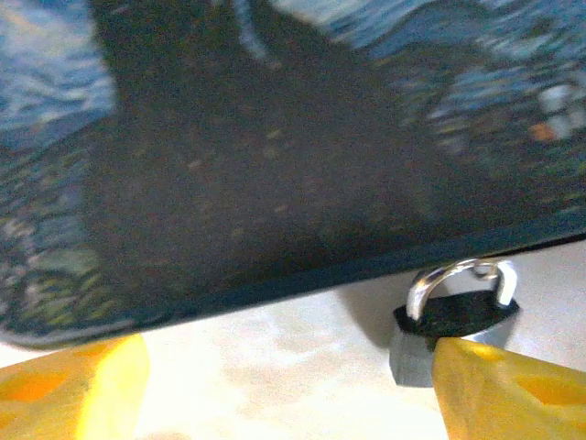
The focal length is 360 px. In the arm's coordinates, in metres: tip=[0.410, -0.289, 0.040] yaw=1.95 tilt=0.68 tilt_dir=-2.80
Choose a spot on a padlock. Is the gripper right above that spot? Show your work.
Padlock: pixel (448, 317)
Spot straight below the gripper: (287, 345)
Gap right in the picture ≈ 0.040 m
Gap up in the picture ≈ 0.010 m
Picture right, in the arm's axes = (cos(yaw), sin(yaw)) = (cos(1.95), sin(1.95)) = (-0.370, 0.929)
Picture up, in the arm's axes = (-sin(yaw), cos(yaw)) = (-0.929, -0.370)
Move = gap right × picture right + gap up × picture up = 0.040 × (-0.370, 0.929) + 0.010 × (-0.929, -0.370) = (-0.024, 0.033) m
Goal = tip + move = (0.410, -0.289) + (-0.024, 0.033) = (0.386, -0.256) m
Length of the move = √((-0.024)² + 0.033²) = 0.041 m
Lined up (within 0.02 m)? 0.041 ≥ 0.02, so no
